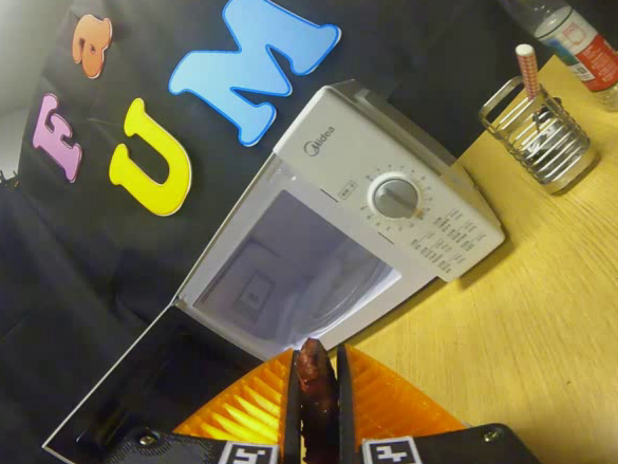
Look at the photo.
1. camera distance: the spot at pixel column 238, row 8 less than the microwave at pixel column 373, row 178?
No
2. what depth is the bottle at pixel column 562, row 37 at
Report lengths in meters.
0.209 meters
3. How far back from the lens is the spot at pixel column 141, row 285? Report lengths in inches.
42.8 inches
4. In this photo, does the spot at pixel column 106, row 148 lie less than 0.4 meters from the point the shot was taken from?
No
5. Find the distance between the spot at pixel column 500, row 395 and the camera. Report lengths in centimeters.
18.4 centimeters
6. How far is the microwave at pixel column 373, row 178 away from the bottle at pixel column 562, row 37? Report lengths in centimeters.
25.5 centimeters
